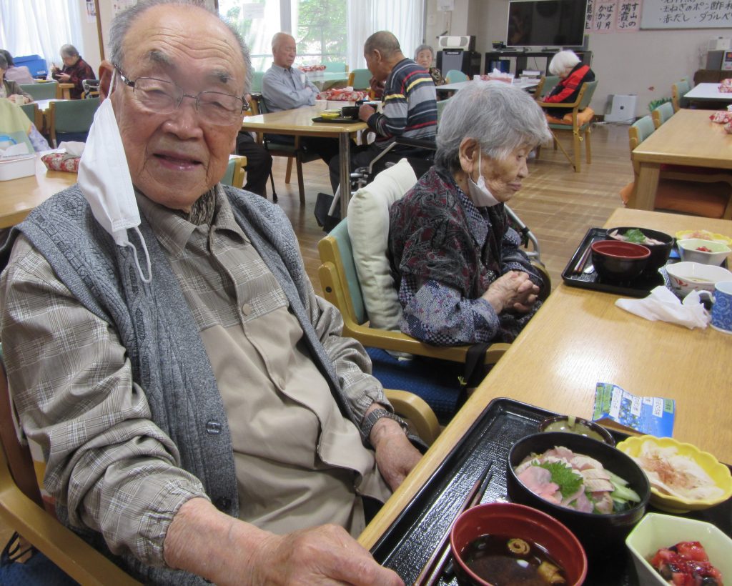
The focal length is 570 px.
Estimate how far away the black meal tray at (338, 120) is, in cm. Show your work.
Opposite edges: (312, 118), (358, 120)
Physical span ≈ 31.9 cm
Apparent span = sqrt((358 - 312)^2 + (120 - 118)^2) = 46 px
Distance from the camera = focal length * physical span / apparent span = 570 * 31.9 / 46 = 395.3 cm
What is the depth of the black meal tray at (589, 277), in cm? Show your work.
Opposite edges: (566, 264), (664, 282)
Physical span ≈ 24.5 cm
Apparent span = sqrt((664 - 566)^2 + (282 - 264)^2) = 100 px
Distance from the camera = focal length * physical span / apparent span = 570 * 24.5 / 100 = 139.7 cm
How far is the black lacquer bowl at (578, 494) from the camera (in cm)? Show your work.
Opposite edges: (516, 441), (634, 526)
Physical span ≈ 16.6 cm
Apparent span = sqrt((634 - 516)^2 + (526 - 441)^2) = 145 px
Distance from the camera = focal length * physical span / apparent span = 570 * 16.6 / 145 = 65.3 cm
